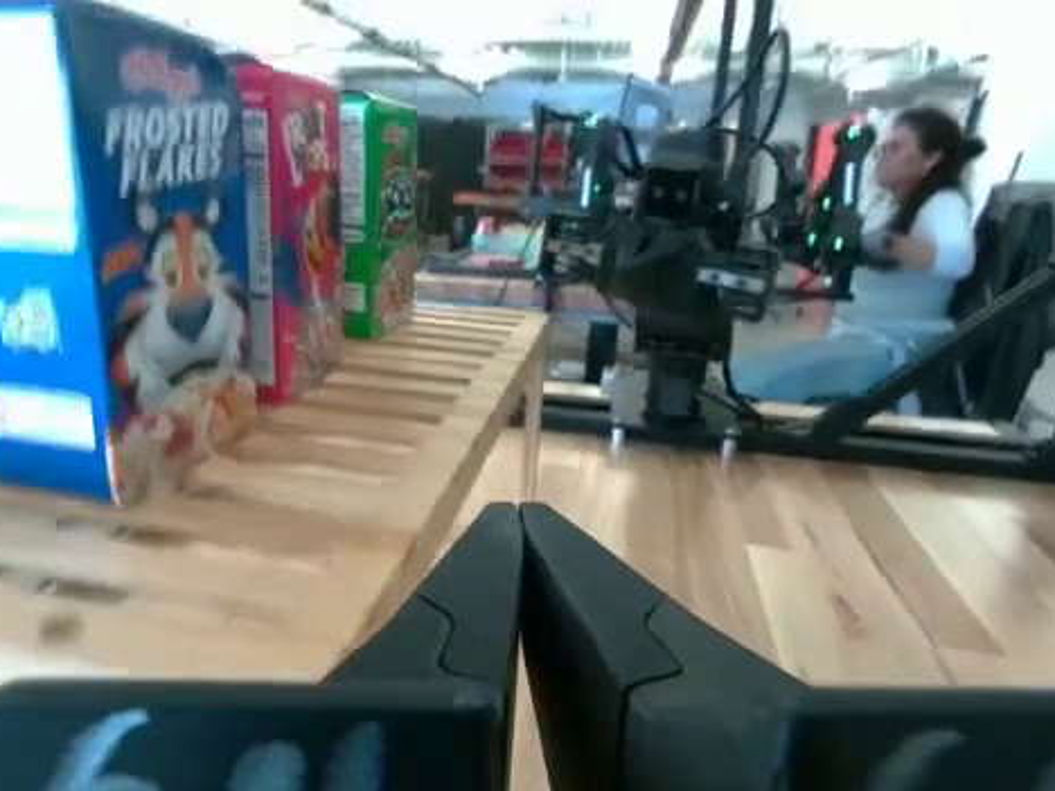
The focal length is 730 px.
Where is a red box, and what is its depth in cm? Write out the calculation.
Pixel: (289, 102)
Opposite edges: (285, 72), (304, 392)
Size in pixels = √((304 − 285)² + (392 − 72)²) = 321 px
Actual size ≈ 12.0 cm
Distance = focal length × actual size / size in pixels = 730 × 12.0 / 321 = 27.3 cm
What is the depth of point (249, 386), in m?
0.250
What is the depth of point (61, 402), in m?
0.186
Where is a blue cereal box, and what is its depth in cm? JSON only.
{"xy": [84, 98], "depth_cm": 16.4}
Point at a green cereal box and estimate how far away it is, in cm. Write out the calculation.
Pixel: (379, 122)
Opposite edges: (377, 97), (381, 334)
Size in pixels = √((381 − 377)² + (334 − 97)²) = 237 px
Actual size ≈ 12.0 cm
Distance = focal length × actual size / size in pixels = 730 × 12.0 / 237 = 37.0 cm
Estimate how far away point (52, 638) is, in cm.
14.0
